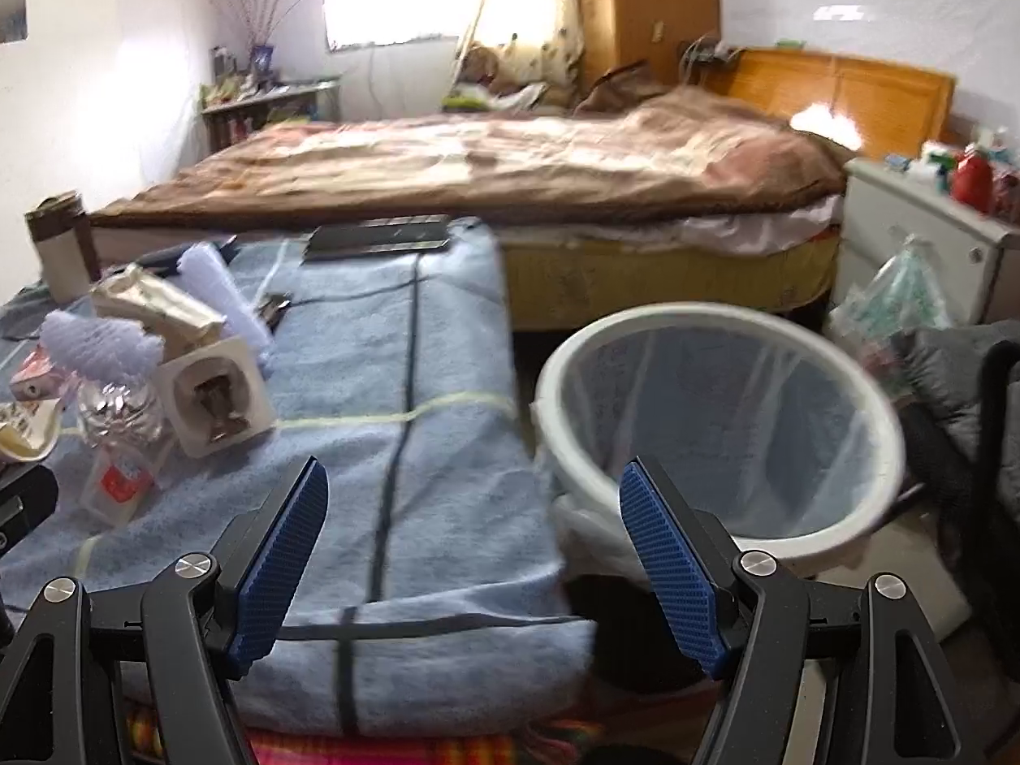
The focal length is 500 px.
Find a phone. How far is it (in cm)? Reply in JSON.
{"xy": [397, 233], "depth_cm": 54.2}
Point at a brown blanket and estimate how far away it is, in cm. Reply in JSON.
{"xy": [690, 153], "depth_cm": 118.9}
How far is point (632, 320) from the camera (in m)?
0.36
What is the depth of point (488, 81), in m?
2.50
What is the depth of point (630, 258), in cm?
85.3
